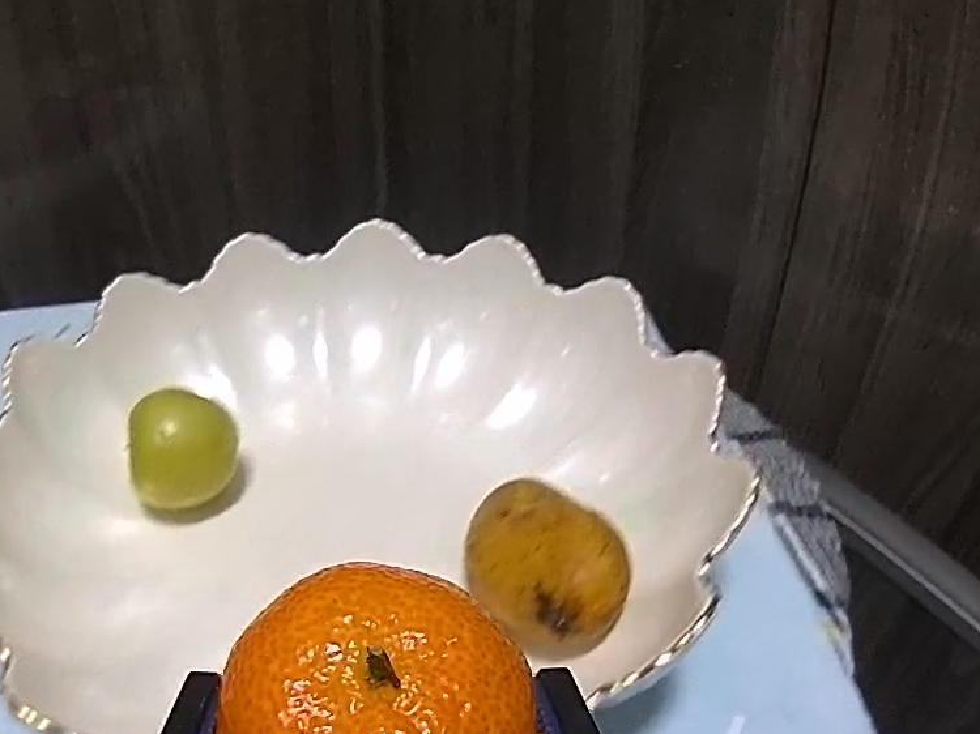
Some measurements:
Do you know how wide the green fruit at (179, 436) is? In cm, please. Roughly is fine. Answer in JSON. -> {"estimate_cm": 4}
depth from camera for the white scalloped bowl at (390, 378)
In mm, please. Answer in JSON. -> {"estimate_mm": 372}
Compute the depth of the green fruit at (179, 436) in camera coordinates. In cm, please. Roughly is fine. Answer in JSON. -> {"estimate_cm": 30}
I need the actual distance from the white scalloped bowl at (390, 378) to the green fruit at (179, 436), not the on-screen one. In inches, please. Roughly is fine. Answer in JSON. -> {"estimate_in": 4}
